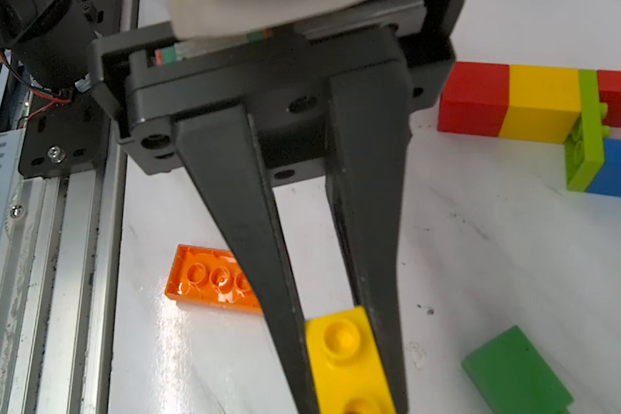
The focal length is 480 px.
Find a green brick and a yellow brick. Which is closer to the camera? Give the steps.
Green brick: pixel (525, 395), depth ≈ 22.8 cm
Yellow brick: pixel (345, 359), depth ≈ 10.3 cm
Depths: 10.3 < 22.8
Answer: yellow brick
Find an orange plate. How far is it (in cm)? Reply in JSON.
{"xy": [206, 278], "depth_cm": 29.4}
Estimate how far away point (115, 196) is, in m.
0.355
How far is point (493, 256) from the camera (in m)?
0.278
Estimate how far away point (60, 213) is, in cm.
36.2
